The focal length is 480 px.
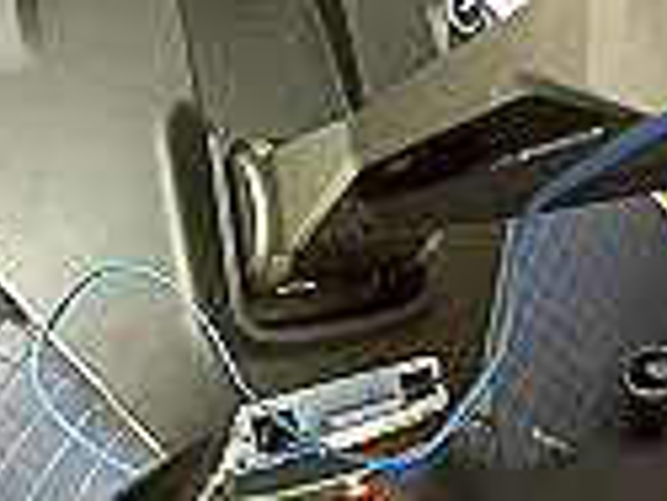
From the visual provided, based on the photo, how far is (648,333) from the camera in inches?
49.63

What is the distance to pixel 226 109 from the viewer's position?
1.614 feet

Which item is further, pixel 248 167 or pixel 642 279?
pixel 642 279

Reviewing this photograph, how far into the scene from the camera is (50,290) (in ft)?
1.118

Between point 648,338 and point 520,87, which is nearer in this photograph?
point 520,87

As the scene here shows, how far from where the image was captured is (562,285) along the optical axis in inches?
44.19

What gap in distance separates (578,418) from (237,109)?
1.032m

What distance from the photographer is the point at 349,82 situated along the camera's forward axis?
56.0cm

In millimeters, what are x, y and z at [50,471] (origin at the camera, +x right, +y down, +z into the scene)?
(-371, 292, 589)

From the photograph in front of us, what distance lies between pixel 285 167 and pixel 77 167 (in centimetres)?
17.7

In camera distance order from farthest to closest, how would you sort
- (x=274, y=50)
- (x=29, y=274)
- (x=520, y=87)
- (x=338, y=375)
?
(x=274, y=50) → (x=338, y=375) → (x=29, y=274) → (x=520, y=87)

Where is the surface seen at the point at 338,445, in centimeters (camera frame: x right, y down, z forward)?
(0.4, 16.2, 39.5)

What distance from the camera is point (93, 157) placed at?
0.380m

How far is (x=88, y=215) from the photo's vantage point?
367 millimetres

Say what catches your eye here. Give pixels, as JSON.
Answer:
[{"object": "blue cable", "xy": [40, 343]}]

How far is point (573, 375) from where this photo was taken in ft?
3.640

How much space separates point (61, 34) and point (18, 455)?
0.514 metres

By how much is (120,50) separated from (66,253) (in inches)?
7.63
